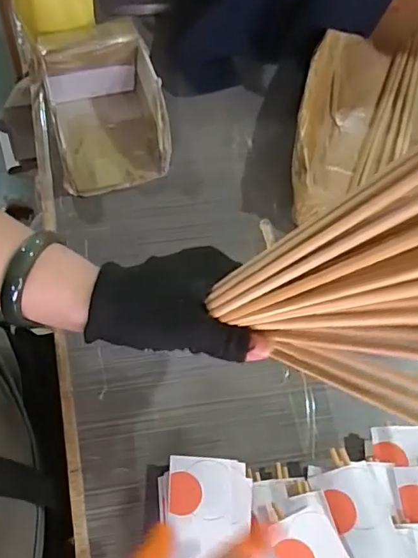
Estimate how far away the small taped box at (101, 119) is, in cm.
47.2
